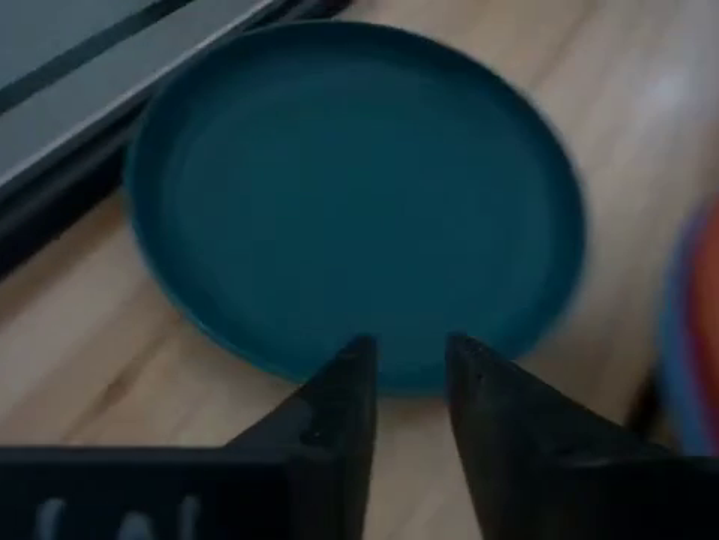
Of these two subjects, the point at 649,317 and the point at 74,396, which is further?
the point at 649,317

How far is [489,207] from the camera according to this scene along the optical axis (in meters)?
0.222

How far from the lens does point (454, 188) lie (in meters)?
0.225

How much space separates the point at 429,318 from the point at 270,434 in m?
0.136

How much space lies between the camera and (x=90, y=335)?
0.172m

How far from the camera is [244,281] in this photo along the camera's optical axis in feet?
0.600

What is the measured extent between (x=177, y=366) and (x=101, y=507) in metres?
0.145

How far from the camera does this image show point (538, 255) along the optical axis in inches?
8.33

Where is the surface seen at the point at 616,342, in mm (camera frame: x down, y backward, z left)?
(32, -207, -112)

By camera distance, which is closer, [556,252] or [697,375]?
[697,375]

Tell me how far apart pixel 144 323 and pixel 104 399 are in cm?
2.9

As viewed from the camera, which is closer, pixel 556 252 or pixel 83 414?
pixel 83 414

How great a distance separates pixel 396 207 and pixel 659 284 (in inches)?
5.22

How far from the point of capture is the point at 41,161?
183mm

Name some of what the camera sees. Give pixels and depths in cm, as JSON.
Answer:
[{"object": "dark teal plate", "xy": [357, 180], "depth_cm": 21.7}]

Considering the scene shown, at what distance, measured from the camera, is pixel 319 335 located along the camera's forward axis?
180 mm

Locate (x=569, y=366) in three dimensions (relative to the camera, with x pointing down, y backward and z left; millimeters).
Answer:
(40, -198, -87)

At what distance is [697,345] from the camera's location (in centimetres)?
13.5
